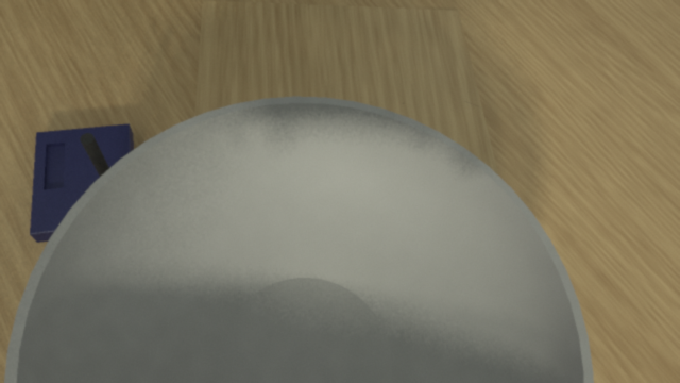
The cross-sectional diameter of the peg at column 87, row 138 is 0.007 meters.
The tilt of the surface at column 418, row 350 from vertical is 64°.
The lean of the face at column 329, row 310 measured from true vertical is 90°.
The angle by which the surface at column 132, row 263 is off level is 49°.
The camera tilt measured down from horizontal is 61°.
